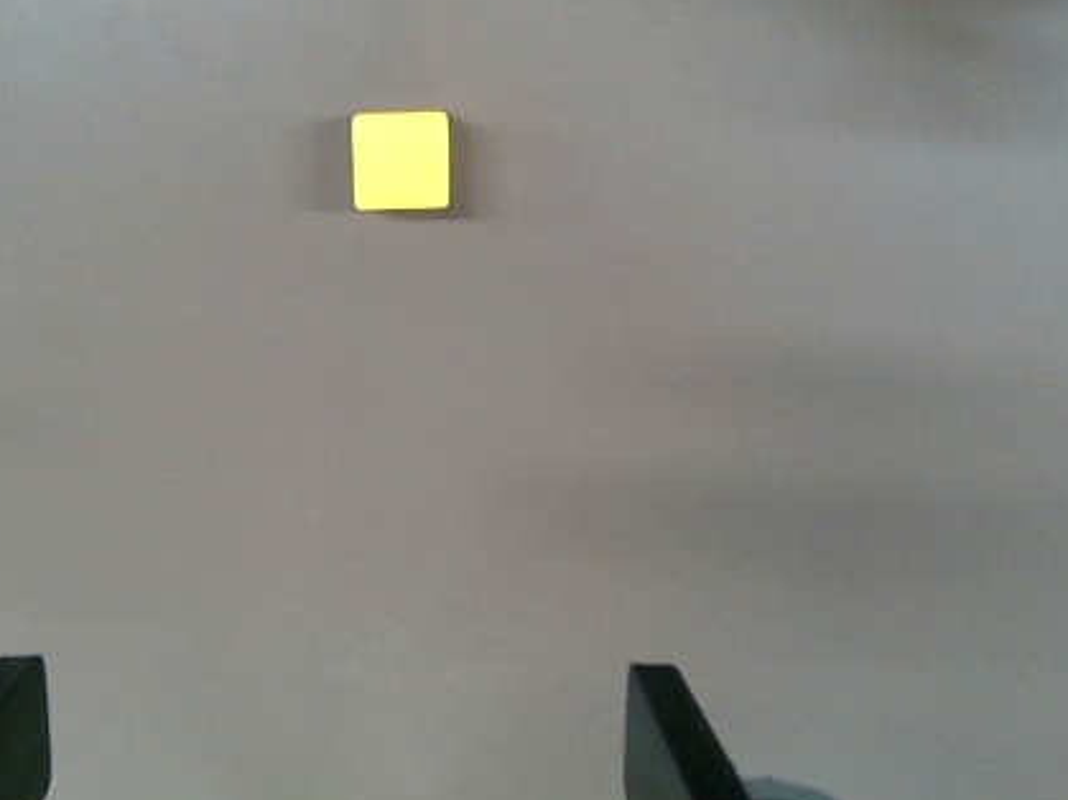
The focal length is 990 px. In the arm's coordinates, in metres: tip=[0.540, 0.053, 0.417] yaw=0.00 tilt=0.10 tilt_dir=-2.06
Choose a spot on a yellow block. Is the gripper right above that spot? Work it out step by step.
Yellow block: at (401, 149)
Where the gripper would land: (419, 284)
Gap right in the picture ≈ -0.007 m
Gap up in the picture ≈ 0.080 m
Picture right, in the arm's axes = (cos(yaw), sin(yaw)) = (cos(0.00), sin(0.00)) = (1.000, 0.000)
Picture up, in the arm's axes = (-sin(yaw), cos(yaw)) = (0.000, 1.000)
Move = gap right × picture right + gap up × picture up = -0.007 × (1.000, 0.000) + 0.080 × (0.000, 1.000) = (-0.007, 0.080) m
New position = tip + move = (0.540, 0.053) + (-0.007, 0.080) = (0.533, 0.133) m
Length of the move = √((-0.007)² + 0.080²) = 0.080 m
Lined up (within 0.02 m)? 0.080 ≥ 0.02, so no
